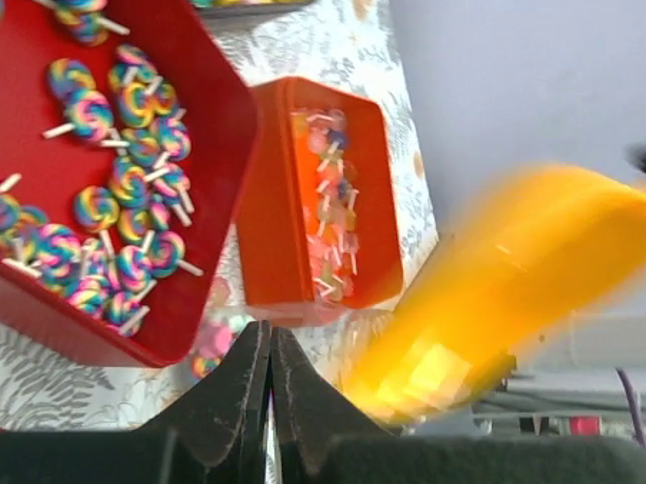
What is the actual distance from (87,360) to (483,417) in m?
0.834

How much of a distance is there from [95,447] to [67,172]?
289 mm

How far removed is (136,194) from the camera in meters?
0.314

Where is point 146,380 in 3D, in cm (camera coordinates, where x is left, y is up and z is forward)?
(10.6, -8.3, 32.5)

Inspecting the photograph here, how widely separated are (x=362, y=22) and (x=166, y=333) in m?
0.522

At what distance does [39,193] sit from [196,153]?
114mm

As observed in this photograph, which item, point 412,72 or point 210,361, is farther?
point 412,72

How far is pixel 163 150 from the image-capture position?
1.116 ft

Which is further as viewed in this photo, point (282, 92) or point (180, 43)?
point (282, 92)

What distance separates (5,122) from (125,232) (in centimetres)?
8.3

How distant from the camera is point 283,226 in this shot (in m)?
0.398

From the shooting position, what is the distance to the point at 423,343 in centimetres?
16.1

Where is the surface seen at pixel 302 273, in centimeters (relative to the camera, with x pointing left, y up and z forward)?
(1.5, -2.2, 39.6)

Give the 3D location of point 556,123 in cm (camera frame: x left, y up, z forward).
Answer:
(-31.5, 16.0, 79.3)

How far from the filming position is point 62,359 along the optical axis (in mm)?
276

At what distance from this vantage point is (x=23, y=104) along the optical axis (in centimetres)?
26.9

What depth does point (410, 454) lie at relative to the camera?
0.106 feet

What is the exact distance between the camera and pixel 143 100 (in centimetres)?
32.7

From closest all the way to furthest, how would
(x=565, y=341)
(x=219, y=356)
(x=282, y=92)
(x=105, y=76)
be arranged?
(x=105, y=76) < (x=219, y=356) < (x=282, y=92) < (x=565, y=341)

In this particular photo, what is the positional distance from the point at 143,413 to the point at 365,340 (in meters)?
0.204

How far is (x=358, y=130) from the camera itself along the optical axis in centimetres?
56.1

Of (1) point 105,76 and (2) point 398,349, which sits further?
(1) point 105,76

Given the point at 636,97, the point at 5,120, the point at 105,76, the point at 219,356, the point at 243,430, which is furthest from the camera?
the point at 636,97
